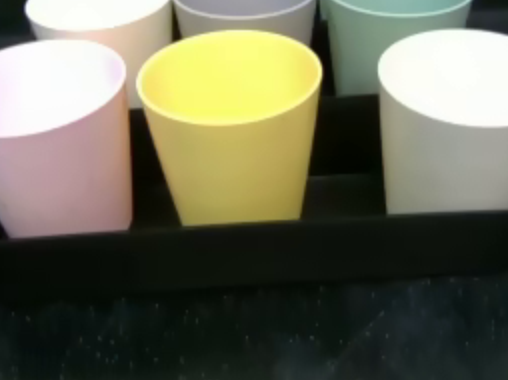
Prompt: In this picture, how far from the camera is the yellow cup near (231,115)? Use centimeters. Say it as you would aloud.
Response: thirty-one centimetres

